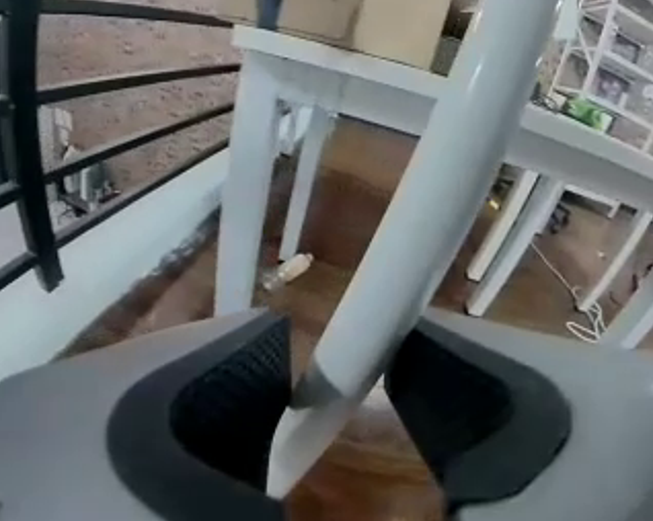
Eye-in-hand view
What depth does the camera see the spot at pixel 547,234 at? Roughly 189.5 cm from the viewpoint.
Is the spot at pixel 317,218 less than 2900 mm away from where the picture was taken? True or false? true
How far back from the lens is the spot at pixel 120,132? That's 374.8 cm.
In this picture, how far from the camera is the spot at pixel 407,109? About 30.9 cm from the camera.
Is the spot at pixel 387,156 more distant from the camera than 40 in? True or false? true
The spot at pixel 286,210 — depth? Roughly 142.5 cm from the viewpoint.
